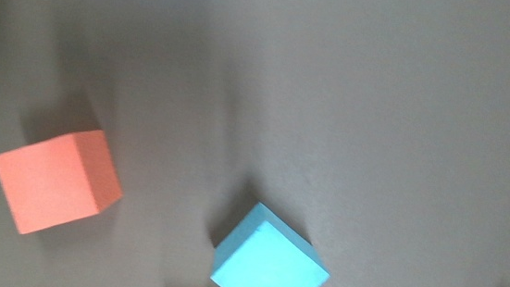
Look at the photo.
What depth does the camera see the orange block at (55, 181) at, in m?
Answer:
0.244 m
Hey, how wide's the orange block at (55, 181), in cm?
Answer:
8.1 cm
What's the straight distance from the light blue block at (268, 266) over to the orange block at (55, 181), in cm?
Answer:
15.7 cm
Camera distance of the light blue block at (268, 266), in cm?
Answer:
24.7 cm
